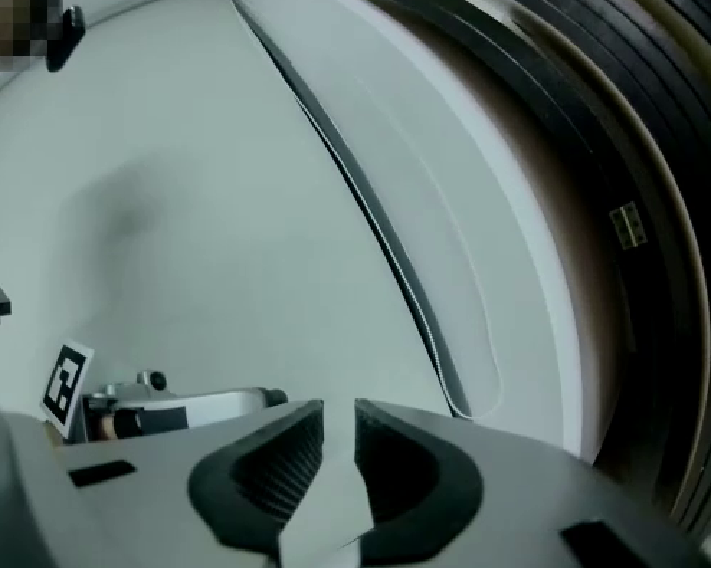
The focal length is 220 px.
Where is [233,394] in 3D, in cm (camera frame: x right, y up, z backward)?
(-6.9, -6.4, -10.4)

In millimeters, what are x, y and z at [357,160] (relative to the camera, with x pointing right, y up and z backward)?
(9, 275, -452)

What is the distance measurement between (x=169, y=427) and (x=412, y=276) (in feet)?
1.451

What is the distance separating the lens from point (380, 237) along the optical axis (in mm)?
451

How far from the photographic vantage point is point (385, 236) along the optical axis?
0.451 meters

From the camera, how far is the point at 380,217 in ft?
1.484

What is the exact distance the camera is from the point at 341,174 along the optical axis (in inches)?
17.83

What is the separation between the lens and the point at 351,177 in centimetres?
45.3

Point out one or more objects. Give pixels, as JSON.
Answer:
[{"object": "bead chain", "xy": [431, 335]}]

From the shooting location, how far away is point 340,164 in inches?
17.90

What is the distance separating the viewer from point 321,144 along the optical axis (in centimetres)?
45.3

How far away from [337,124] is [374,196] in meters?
0.203

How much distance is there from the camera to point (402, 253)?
451 millimetres
